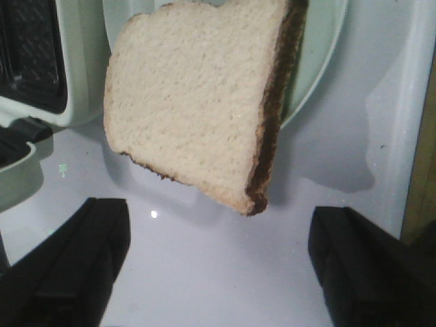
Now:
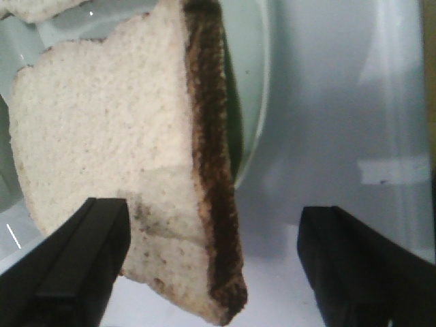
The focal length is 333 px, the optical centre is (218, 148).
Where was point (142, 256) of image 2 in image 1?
[197, 164]
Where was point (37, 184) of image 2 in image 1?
[120, 104]
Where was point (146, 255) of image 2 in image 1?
[201, 163]
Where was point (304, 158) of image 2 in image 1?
[333, 124]
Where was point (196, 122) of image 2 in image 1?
[273, 71]
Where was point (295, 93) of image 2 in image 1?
[341, 75]
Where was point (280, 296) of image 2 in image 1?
[279, 239]
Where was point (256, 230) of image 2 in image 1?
[277, 180]
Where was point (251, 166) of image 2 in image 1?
[290, 126]
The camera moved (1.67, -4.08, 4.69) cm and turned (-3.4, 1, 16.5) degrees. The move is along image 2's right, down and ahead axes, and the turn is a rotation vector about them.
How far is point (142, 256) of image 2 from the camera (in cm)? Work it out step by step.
Match in image 1: (197, 164)
Lens distortion: small
Without the rotation = (197, 164) rotated by (3.4, -1, -16.5) degrees = (194, 151)
Parallax in y = 151 - 256 = -105 px
Pixels from centre = 151 - 148 = 3 px
Depth = (focal length · move down - pixels from centre · move ahead) / parallax = (333 · (-4.08) - 3 · 4.69) / (-105) = (-1358.64 - 14.07) / (-105) = -1372.71 / (-105) = 13.1 cm
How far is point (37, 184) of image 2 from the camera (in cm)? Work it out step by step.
Match in image 1: (120, 104)
Lens distortion: small
Without the rotation = (120, 104) rotated by (3.4, -1, -16.5) degrees = (102, 115)
Parallax in y = 115 - 184 = -69 px
Pixels from centre = 115 - 148 = -33 px
Depth = (focal length · move down - pixels from centre · move ahead) / parallax = (333 · (-4.08) - (-33) · 4.69) / (-69) = (-1358.64 - (-154.77)) / (-69) = -1203.87 / (-69) = 17.4 cm
